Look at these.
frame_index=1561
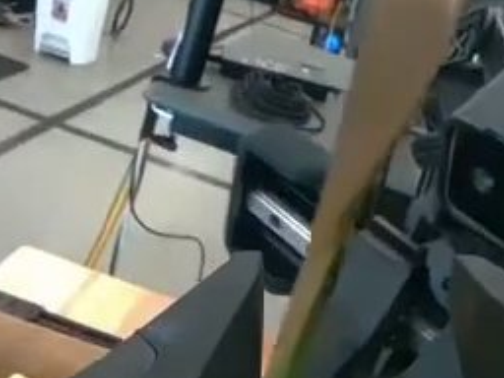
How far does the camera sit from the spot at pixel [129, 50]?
4.32 m.
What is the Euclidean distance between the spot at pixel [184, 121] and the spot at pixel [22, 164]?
1.94 m.
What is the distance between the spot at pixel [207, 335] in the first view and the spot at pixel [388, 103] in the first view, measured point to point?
0.05 m.
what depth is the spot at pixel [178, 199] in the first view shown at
2.80 m.
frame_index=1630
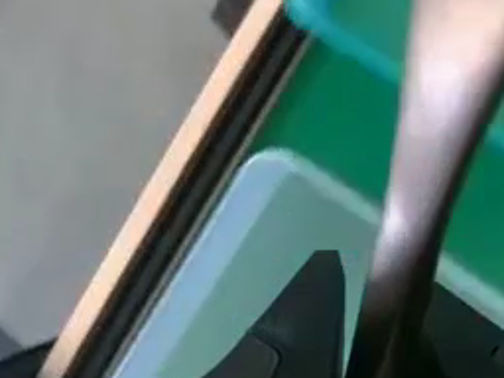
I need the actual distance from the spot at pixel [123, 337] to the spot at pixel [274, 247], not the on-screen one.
0.12 m.
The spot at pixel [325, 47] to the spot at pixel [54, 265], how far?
1.25 m.
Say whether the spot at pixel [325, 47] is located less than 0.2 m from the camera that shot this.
Nope.
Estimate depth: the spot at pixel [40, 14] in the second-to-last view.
3.66 m.
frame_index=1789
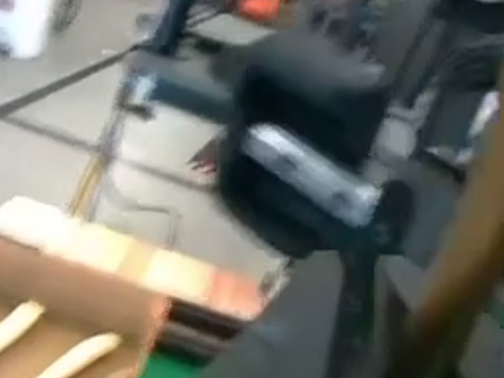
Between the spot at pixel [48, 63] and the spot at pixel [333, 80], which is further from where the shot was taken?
The spot at pixel [48, 63].
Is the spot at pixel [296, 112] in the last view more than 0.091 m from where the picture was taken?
Yep.
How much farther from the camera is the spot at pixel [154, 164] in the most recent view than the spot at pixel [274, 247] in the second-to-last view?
2.73 m.
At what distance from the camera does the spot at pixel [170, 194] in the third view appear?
2.91 m.
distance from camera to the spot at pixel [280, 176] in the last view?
0.17 m.
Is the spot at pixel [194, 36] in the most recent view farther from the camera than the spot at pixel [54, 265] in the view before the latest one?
Nope.
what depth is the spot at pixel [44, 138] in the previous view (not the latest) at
1.50 m.
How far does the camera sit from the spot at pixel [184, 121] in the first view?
0.93 m.
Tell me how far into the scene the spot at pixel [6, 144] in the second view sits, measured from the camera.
1.54 m.
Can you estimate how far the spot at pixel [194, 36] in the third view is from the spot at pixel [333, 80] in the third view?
0.96 m.
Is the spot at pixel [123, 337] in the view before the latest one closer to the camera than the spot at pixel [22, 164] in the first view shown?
Yep.
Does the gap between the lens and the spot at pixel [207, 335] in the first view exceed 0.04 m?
Yep.
